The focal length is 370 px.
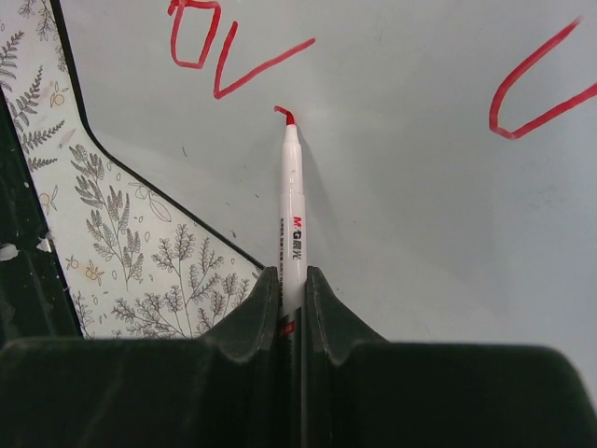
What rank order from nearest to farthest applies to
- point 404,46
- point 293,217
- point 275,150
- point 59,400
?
point 59,400, point 404,46, point 293,217, point 275,150

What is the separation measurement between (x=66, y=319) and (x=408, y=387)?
0.303m

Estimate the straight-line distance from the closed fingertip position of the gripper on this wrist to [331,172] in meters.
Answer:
0.046

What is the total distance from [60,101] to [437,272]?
0.279 m

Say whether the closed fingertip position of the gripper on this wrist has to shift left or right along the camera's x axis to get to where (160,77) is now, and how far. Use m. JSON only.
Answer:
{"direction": "left", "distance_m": 0.063}

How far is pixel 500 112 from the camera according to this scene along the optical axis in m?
0.103

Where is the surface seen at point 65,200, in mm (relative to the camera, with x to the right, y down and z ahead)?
(-169, -20, 263)

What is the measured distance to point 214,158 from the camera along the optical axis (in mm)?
196

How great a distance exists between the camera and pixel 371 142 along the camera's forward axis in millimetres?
136

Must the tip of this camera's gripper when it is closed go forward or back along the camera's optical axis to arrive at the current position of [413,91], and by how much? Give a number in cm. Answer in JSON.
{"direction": "back", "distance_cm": 3.6}

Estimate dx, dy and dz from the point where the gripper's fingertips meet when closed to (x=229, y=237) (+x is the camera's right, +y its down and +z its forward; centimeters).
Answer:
(-4.6, -1.3, 10.1)

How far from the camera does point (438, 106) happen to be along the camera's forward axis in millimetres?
112

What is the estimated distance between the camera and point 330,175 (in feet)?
0.518

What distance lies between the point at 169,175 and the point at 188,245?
5.1 centimetres

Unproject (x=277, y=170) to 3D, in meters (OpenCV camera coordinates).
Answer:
(-0.010, -0.027, 0.175)

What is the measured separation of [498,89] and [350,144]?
5.5cm

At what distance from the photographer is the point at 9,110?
26.5cm

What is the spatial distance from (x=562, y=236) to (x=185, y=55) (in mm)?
158

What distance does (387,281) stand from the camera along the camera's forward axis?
18.5cm

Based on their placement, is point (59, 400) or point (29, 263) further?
point (29, 263)

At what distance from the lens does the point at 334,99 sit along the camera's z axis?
0.430 ft

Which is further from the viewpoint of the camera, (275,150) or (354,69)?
(275,150)

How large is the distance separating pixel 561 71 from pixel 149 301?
25.9 cm

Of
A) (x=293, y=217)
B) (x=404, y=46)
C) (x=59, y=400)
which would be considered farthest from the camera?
(x=293, y=217)

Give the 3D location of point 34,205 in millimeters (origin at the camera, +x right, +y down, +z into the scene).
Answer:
(-196, -17, 268)

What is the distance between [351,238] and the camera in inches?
7.10
